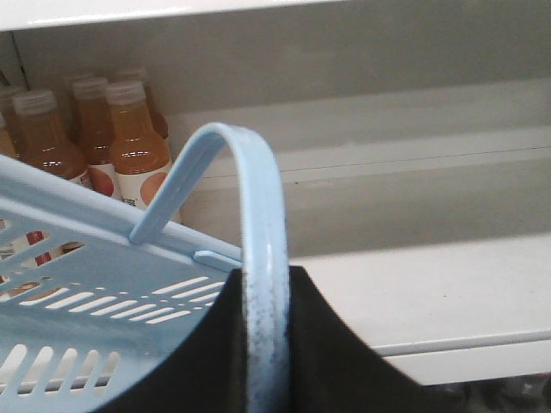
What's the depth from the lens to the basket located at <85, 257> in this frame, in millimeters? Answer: 175 millimeters.
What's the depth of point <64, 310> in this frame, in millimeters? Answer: 244 millimeters.
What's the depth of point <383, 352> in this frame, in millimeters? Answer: 353 millimeters.
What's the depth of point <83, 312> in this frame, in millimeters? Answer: 249 millimeters.
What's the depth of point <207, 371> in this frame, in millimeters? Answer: 69 millimeters.
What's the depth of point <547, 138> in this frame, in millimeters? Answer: 643 millimeters.
